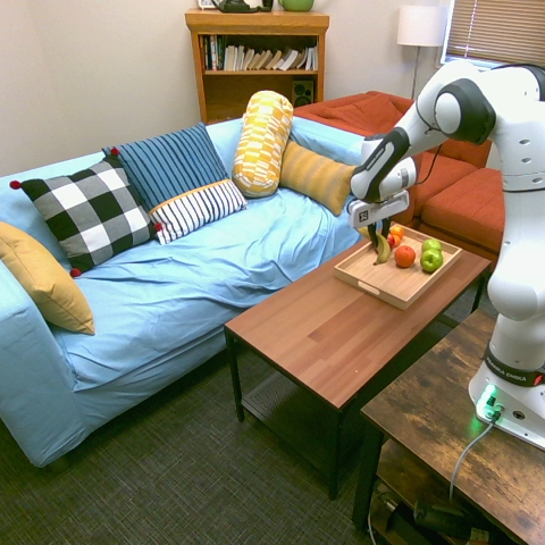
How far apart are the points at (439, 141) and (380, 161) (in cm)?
14.2
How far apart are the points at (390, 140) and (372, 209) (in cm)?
33.3
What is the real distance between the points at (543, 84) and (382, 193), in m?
0.441
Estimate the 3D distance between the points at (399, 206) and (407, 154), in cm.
35.9
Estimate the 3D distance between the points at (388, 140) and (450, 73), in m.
0.198
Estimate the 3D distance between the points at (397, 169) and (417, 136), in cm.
18.1
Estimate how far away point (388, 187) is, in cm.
114.9
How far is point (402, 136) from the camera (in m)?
0.985
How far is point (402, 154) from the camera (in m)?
1.008
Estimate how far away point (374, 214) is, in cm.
133.0
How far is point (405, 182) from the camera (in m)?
1.169
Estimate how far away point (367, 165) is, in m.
1.101
